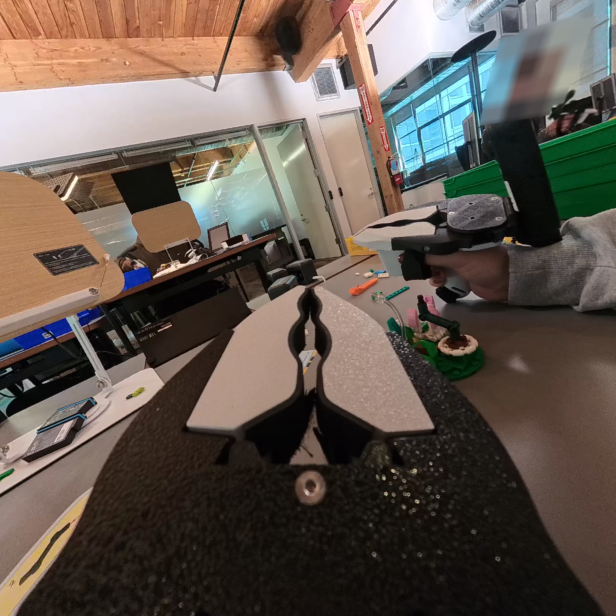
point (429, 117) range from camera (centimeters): 479
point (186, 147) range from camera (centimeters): 357
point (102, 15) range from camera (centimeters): 265
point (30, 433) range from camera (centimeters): 39
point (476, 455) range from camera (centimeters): 6
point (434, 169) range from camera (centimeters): 478
